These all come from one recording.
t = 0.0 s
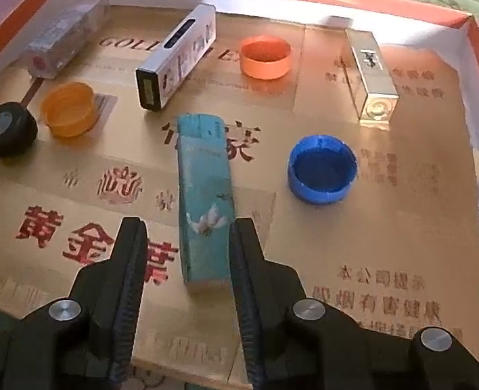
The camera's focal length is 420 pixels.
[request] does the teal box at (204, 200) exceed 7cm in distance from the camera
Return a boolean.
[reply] true
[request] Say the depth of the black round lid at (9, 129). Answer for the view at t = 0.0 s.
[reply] ~18.8cm
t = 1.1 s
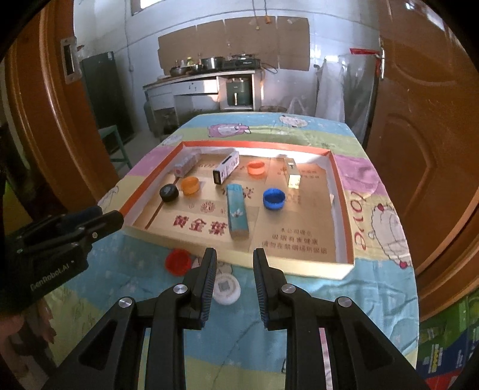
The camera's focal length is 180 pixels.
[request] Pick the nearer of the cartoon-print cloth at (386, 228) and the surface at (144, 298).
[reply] the surface at (144, 298)
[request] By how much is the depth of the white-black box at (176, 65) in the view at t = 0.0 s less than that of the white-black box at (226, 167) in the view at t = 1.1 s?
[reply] 8.0cm
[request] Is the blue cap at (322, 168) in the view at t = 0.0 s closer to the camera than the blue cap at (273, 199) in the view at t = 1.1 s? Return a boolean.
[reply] true
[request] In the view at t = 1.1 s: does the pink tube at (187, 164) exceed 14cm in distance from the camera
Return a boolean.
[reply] true
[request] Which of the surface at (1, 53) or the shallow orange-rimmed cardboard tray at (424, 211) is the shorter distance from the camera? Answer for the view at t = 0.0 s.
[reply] the shallow orange-rimmed cardboard tray at (424, 211)
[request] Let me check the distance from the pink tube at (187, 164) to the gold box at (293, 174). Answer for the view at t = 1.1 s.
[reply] ~18.0cm
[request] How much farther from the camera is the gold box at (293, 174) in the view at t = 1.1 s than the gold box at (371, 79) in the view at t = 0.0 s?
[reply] 6.4cm
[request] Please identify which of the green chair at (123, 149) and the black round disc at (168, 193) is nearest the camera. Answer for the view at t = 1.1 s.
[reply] the black round disc
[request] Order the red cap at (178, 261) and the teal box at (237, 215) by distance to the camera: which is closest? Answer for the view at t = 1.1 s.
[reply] the red cap
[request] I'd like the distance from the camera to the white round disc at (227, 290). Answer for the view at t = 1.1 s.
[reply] ~16.3cm
